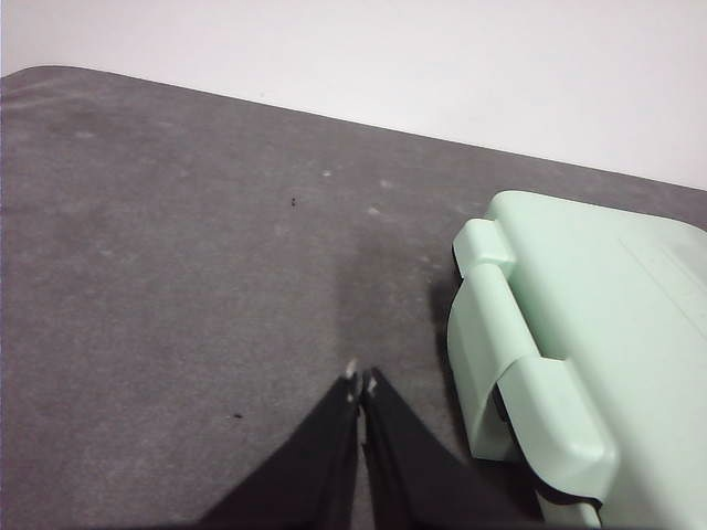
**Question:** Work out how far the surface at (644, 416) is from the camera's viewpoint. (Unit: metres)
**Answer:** roughly 0.181 m

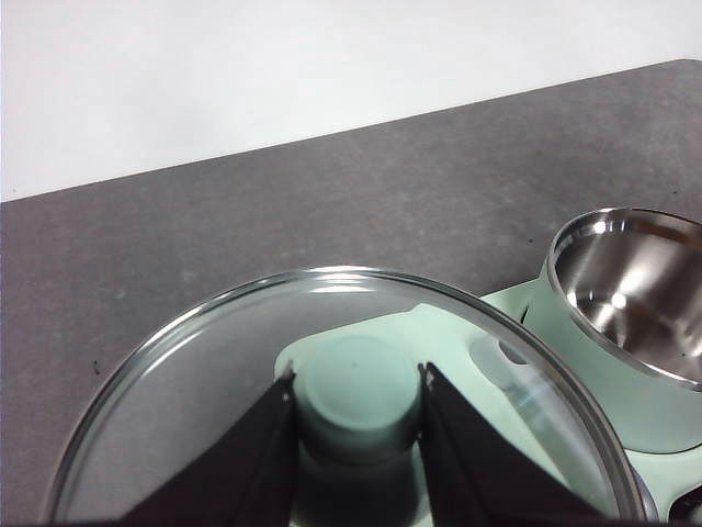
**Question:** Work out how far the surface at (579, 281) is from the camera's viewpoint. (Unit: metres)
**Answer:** roughly 0.403 m

